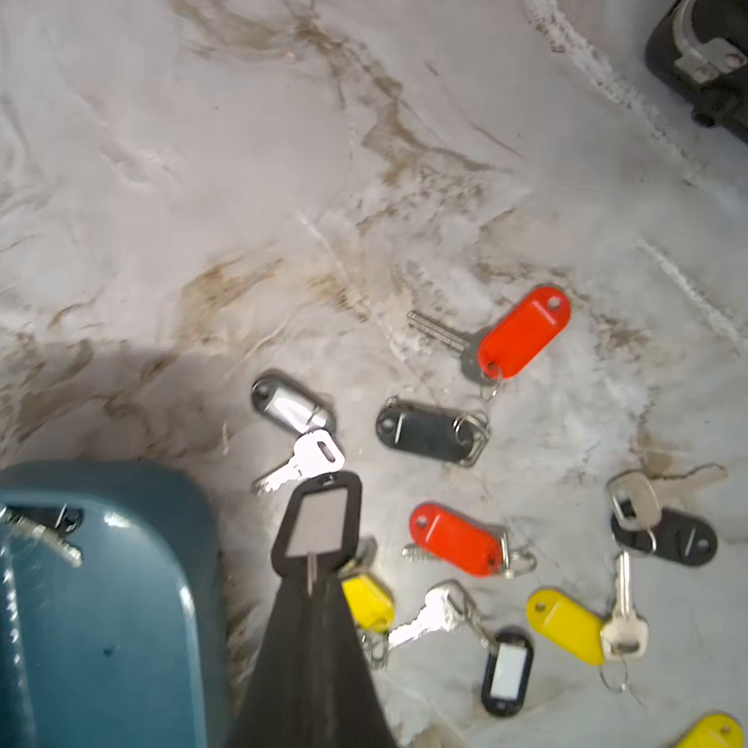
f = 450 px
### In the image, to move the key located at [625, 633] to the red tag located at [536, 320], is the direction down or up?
Up.

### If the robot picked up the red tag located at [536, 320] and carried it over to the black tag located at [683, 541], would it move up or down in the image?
Down.

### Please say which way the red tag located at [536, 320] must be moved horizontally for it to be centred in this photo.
Left.

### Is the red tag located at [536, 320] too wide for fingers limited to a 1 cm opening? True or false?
True.

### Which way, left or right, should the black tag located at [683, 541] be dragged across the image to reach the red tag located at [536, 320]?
Left.

